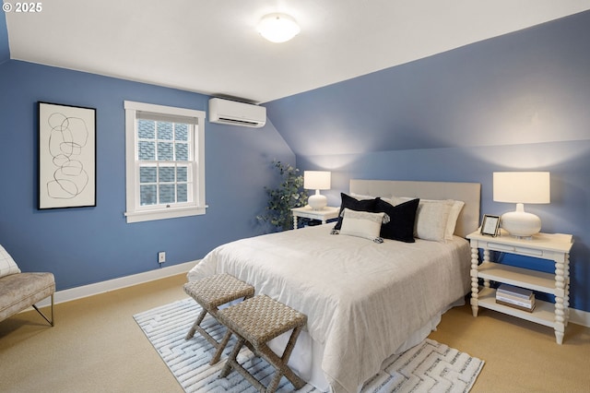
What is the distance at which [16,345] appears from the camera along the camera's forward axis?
7.50 feet

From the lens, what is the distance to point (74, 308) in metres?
2.92

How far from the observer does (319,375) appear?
1851 millimetres

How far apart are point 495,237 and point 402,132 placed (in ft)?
5.04

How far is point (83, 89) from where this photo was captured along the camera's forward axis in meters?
3.06

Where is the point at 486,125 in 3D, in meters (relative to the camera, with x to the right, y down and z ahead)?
(1.86, -0.70, 2.96)

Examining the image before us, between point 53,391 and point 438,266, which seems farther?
point 438,266

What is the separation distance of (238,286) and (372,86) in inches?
97.5

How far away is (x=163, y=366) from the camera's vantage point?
6.81 feet

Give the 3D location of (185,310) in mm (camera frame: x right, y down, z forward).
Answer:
(-1037, 1081, 2885)

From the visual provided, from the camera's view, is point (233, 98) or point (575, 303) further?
point (233, 98)

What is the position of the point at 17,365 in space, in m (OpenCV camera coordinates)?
(-1.88, 1.15, 2.06)

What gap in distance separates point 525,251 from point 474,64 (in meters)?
1.62

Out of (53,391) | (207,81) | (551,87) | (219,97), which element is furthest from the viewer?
(219,97)

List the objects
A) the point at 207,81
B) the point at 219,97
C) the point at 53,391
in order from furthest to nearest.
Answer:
1. the point at 219,97
2. the point at 207,81
3. the point at 53,391

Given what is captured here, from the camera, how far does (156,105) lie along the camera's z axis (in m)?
3.55

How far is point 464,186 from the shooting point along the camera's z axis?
3240mm

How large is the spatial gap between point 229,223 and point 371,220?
7.19 feet

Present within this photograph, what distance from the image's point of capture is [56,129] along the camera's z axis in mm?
2895

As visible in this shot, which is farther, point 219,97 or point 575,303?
point 219,97

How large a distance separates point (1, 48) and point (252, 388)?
3.10 m

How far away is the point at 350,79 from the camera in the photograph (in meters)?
3.36

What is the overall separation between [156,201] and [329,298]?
2.77m
